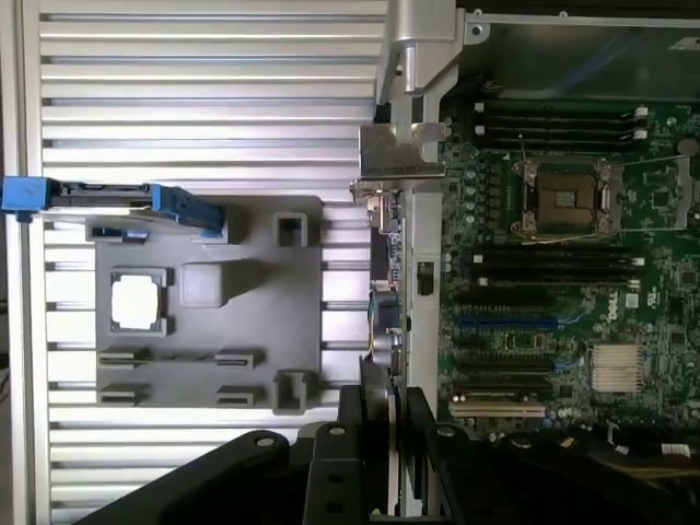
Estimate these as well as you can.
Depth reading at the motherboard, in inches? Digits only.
15.9
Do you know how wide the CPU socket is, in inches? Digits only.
3.3
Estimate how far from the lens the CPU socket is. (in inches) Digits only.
15.7
